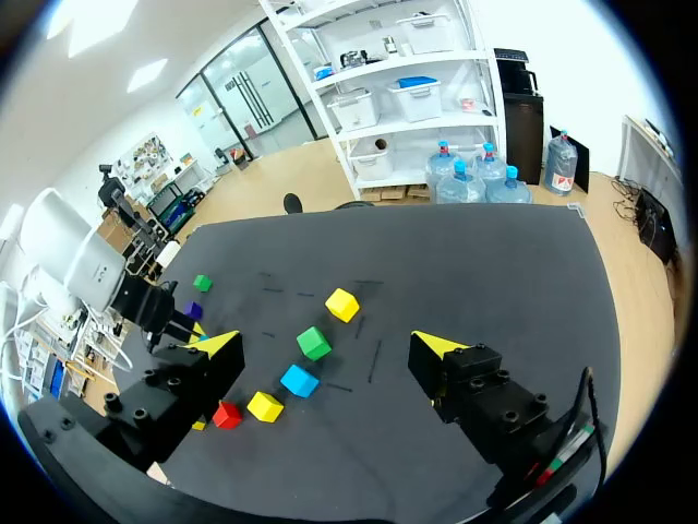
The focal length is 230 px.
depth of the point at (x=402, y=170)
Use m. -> 1.551 m
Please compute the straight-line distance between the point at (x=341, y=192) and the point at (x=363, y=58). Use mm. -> 1211 mm
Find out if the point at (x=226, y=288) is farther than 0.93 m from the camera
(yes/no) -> no
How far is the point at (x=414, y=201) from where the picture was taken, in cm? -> 154.2 cm
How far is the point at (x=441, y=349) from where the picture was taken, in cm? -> 8.0 cm
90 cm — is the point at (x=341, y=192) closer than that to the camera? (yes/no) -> no
